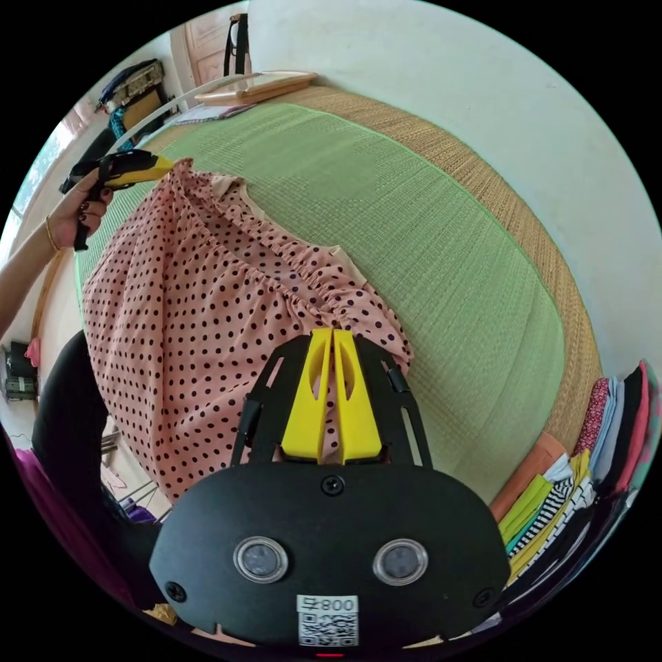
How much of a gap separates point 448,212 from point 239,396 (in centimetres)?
45.6

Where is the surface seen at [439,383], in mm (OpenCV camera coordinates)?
(144, 63, 238)

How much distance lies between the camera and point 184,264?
219 millimetres

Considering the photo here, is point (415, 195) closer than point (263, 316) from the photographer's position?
No

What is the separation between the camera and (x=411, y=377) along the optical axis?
23.6 cm

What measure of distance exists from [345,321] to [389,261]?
0.124 metres

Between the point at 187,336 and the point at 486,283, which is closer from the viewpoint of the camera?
the point at 187,336

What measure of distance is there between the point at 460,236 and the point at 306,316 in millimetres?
315

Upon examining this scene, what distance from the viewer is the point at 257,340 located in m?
0.214

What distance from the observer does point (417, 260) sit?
0.866 ft

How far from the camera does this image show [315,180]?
27.1 centimetres

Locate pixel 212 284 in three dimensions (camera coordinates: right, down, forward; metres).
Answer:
(-0.158, -0.069, 0.217)

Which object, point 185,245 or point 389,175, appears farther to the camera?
point 389,175

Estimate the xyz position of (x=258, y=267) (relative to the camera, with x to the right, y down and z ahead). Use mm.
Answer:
(-97, -89, 228)

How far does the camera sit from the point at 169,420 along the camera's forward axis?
19.1 cm

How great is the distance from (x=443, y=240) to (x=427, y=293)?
0.115 meters

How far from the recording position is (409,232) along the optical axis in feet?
0.888

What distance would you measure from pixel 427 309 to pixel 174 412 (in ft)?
1.236

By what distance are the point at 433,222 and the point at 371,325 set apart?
0.239m

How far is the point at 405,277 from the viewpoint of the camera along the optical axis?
0.258 meters

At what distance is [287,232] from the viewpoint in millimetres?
246
